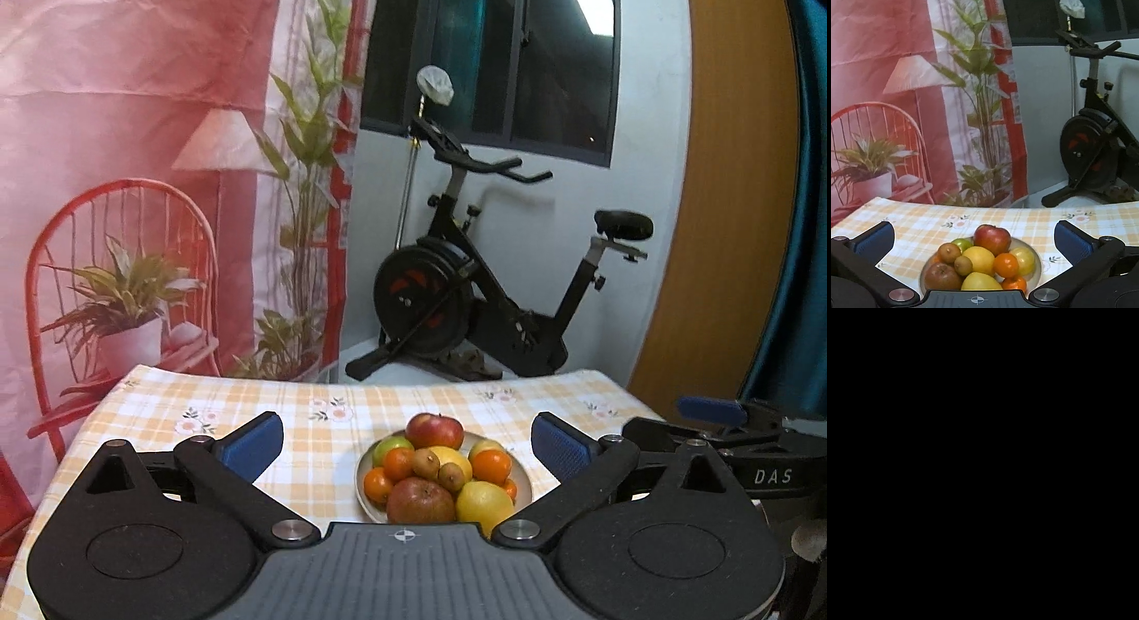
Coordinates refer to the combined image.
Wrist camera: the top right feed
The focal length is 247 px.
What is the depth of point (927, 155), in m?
0.898
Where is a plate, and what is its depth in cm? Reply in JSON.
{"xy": [1037, 259], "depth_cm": 36.3}
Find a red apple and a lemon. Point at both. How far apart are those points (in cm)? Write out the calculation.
Red apple: at (993, 236), depth ≈ 39.1 cm
Lemon: at (979, 259), depth ≈ 34.8 cm
Gap across the image ≈ 3.3 cm
Depth gap = 39.1 - 34.8 = 4.3 cm
Total distance = √(gap across the image² + depth gap²) = √(3.3² + 4.3²) = 5.4 cm
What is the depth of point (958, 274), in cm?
32.5
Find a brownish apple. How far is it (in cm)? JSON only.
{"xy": [942, 276], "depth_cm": 31.9}
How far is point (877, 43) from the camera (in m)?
0.700
